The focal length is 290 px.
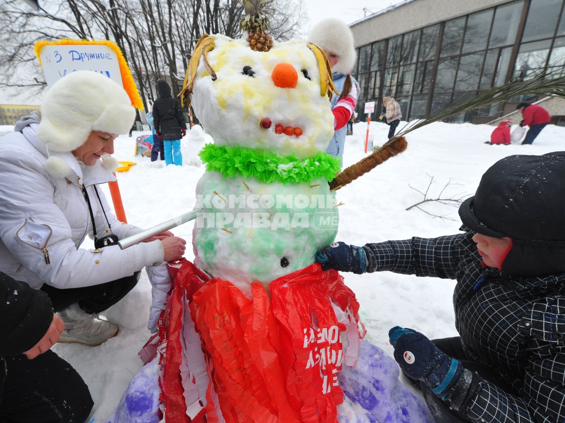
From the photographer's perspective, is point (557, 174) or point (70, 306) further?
point (70, 306)

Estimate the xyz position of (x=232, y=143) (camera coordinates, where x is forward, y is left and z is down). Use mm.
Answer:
(1169, 206, -276)

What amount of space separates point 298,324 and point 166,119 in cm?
534

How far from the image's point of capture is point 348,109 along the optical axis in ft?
7.73

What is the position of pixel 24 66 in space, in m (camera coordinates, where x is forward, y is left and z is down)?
(11.18, 10.36, -5.83)

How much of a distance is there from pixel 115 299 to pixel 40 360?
45 centimetres

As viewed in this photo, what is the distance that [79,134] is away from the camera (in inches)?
50.2

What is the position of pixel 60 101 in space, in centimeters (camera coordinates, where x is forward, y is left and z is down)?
(122, 97, -48)

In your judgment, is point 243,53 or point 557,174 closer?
point 557,174

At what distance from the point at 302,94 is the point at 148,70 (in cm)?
1652

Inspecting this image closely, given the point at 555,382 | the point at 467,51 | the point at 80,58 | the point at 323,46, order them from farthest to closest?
the point at 467,51 → the point at 323,46 → the point at 80,58 → the point at 555,382

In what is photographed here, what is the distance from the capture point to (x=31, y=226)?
1098mm

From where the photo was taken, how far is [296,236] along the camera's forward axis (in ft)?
3.96

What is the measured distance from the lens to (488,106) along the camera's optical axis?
126 centimetres

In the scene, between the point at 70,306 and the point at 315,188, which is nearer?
the point at 315,188

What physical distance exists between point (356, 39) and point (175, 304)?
57.6ft

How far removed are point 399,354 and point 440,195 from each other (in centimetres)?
351

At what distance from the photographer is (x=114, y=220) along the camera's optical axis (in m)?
1.74

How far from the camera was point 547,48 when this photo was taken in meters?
9.85

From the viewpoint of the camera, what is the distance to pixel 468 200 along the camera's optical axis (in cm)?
111

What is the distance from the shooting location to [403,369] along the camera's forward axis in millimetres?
1067

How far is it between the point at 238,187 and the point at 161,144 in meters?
5.70

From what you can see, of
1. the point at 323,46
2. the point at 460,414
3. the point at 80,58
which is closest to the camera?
the point at 460,414
